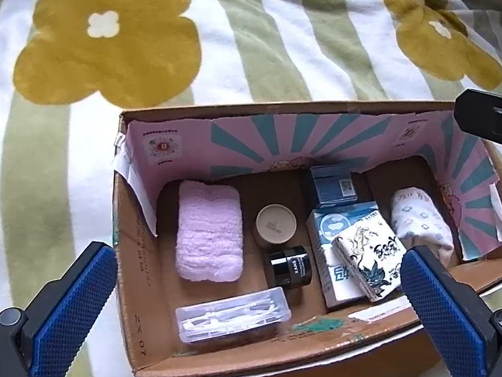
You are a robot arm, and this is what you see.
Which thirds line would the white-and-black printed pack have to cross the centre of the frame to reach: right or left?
left
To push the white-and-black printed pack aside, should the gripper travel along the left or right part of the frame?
right
